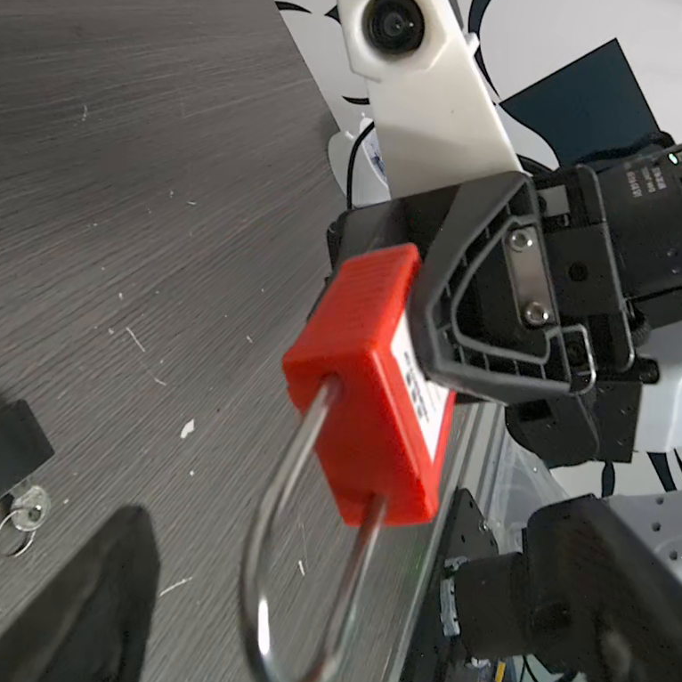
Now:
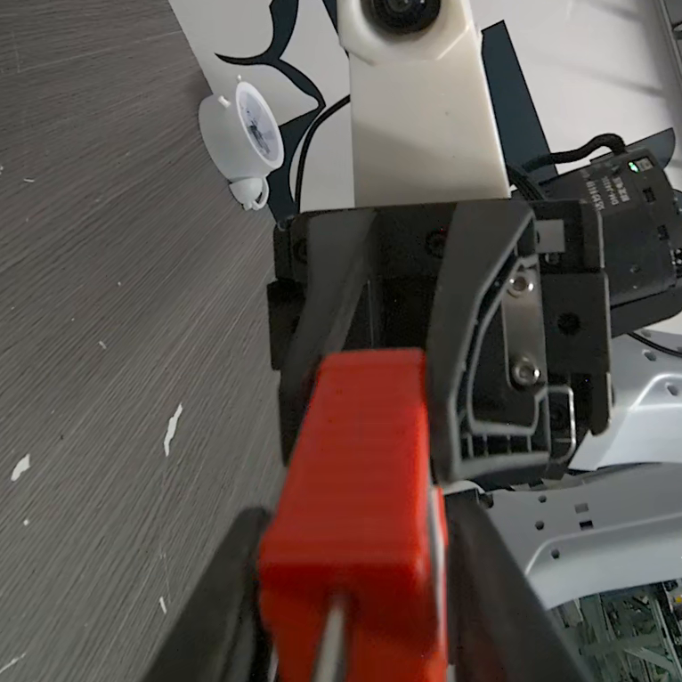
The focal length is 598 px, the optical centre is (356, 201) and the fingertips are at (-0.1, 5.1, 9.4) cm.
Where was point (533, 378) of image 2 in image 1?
[543, 319]
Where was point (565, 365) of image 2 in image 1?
[579, 308]
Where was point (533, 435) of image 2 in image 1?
[547, 365]
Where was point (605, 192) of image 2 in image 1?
[644, 181]
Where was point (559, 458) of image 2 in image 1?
[582, 390]
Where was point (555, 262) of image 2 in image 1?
[564, 223]
